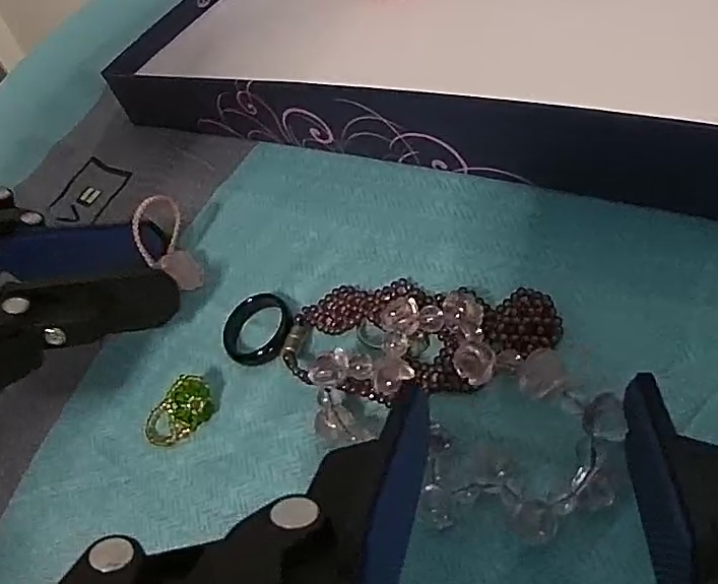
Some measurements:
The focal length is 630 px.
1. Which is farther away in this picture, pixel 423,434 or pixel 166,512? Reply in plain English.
Pixel 166,512 is the more distant one.
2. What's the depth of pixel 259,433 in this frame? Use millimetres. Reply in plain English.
157mm from the camera.
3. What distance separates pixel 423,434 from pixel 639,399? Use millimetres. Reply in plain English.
approx 40mm
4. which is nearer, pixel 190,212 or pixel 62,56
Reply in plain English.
Pixel 190,212.
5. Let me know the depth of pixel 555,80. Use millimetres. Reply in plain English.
Its depth is about 191mm.
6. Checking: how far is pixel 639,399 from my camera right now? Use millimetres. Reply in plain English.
Looks like 102mm.
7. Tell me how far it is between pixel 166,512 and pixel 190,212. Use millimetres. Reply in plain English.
Just about 114mm.
